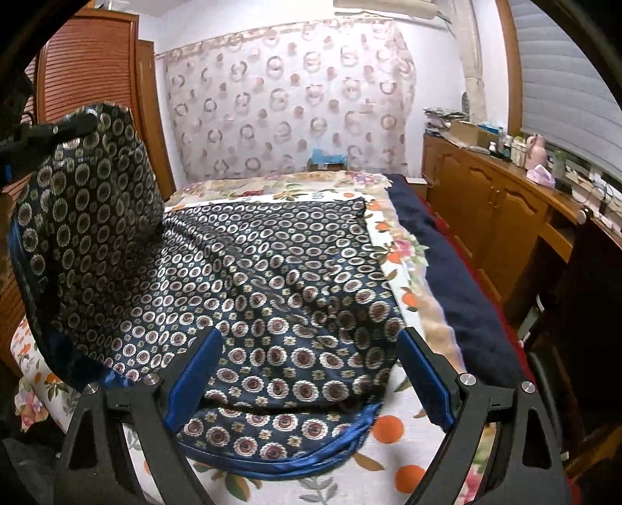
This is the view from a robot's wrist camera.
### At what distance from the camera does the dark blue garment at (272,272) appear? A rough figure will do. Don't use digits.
twenty-five centimetres

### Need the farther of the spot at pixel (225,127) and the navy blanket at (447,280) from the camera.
the spot at pixel (225,127)

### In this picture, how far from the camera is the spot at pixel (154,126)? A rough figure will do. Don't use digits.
one hundred fifty-four centimetres

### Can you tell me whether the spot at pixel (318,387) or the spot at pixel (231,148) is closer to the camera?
the spot at pixel (318,387)

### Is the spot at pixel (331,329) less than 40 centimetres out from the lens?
yes

